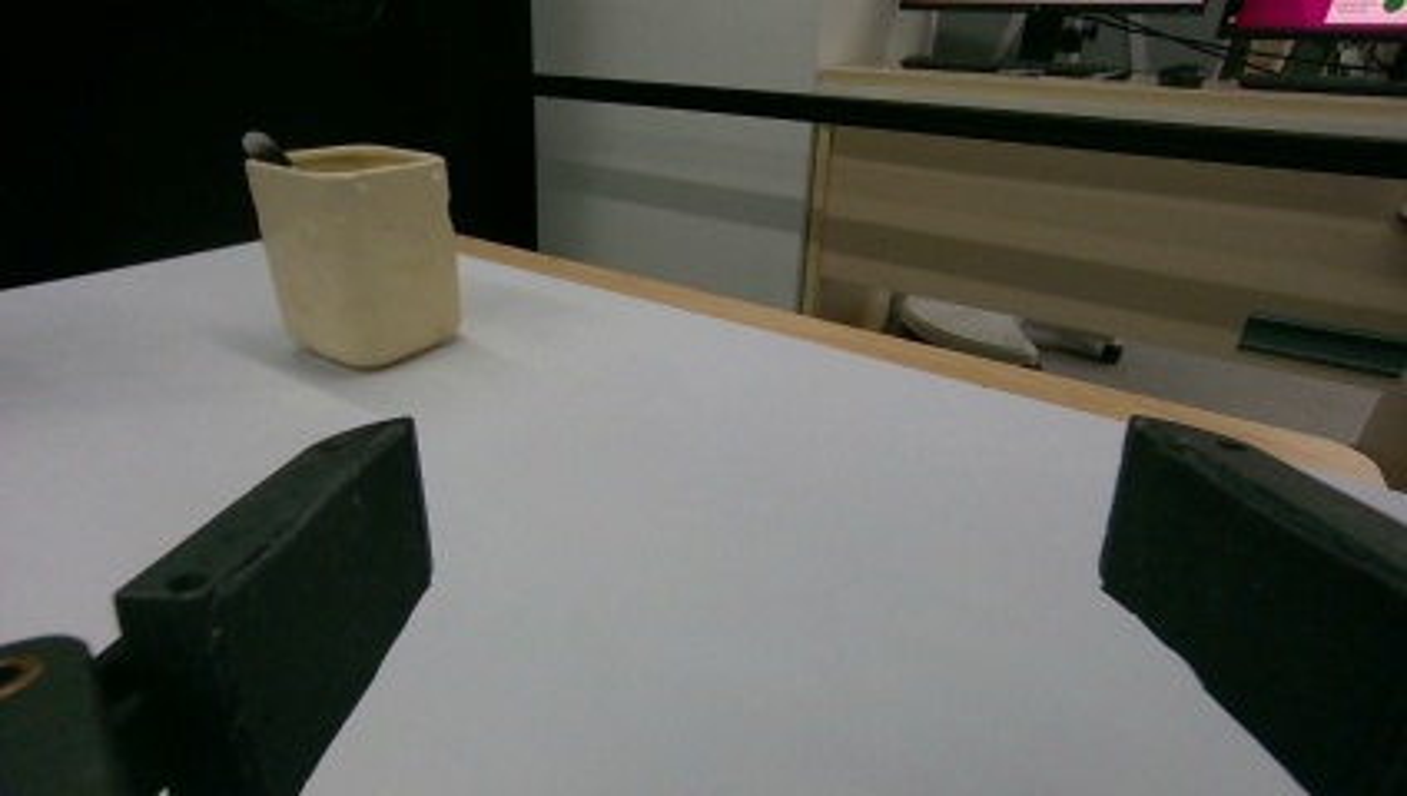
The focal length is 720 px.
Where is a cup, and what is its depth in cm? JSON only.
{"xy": [353, 207], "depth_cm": 35.9}
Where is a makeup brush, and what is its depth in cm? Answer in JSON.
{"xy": [260, 147], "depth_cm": 38.0}
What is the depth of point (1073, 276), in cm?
133.0
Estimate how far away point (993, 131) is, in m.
1.008
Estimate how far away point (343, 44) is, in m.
1.158
